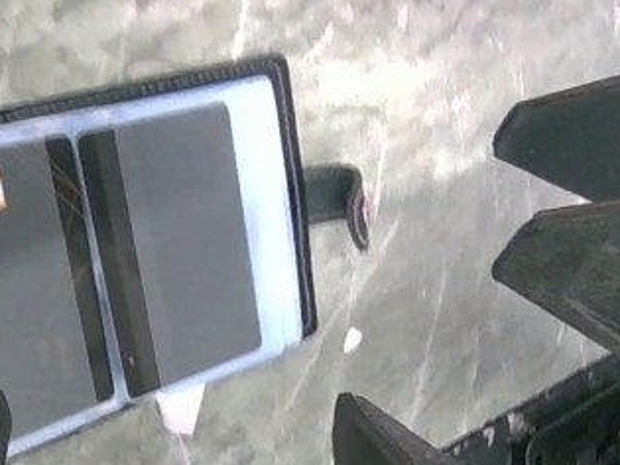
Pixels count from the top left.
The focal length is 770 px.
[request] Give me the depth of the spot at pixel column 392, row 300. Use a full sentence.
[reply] The spot at pixel column 392, row 300 sits 33.0 cm from the camera.
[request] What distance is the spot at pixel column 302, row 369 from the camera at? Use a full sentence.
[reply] The picture puts the spot at pixel column 302, row 369 at a depth of 30.3 cm.
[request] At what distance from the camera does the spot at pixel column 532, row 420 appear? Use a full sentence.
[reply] In this image, the depth of the spot at pixel column 532, row 420 is roughly 40.6 cm.
